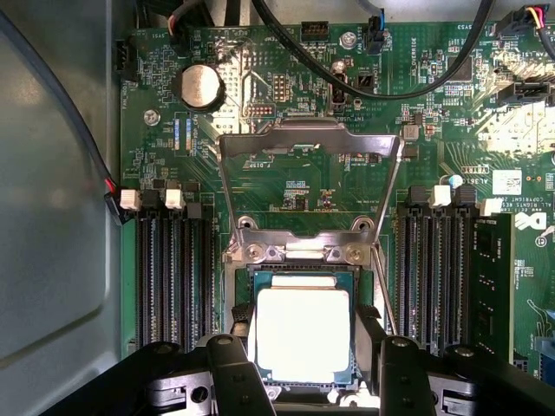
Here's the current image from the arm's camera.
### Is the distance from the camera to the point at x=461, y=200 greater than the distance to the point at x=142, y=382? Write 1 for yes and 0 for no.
1

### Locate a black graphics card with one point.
Black graphics card not visible

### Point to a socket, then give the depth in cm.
x=299, y=253, 15.7cm

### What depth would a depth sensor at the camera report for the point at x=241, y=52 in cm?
About 16.4cm

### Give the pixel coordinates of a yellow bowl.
No yellow bowl visible

